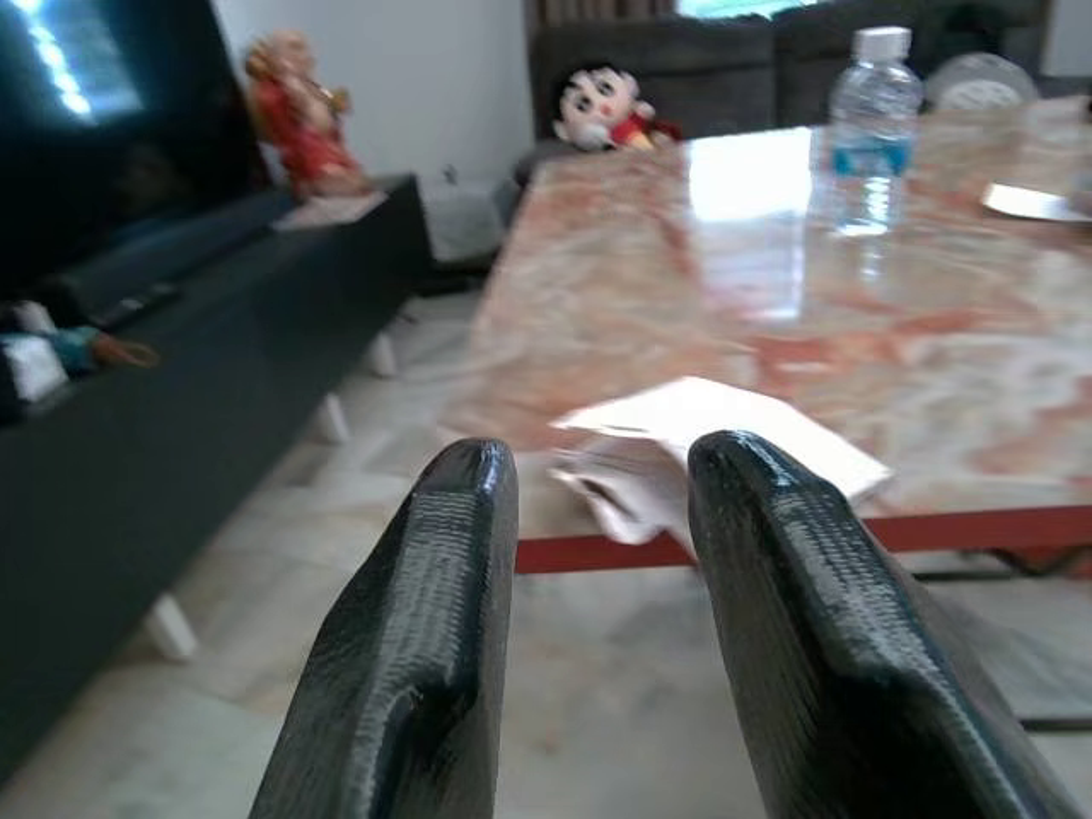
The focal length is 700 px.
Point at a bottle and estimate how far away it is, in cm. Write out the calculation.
Location: (877, 92)
Opposite edges: (833, 131), (915, 131)
Apparent size = 915 − 833 = 82 px
True size ≈ 5.6 cm
Distance = focal length × true size ÷ apparent size = 700 × 5.6 ÷ 82 = 47.8 cm
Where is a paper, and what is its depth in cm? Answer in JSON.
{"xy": [627, 470], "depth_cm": 26.5}
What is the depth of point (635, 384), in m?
0.365
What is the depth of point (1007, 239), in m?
0.485
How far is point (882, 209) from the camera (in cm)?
51.2
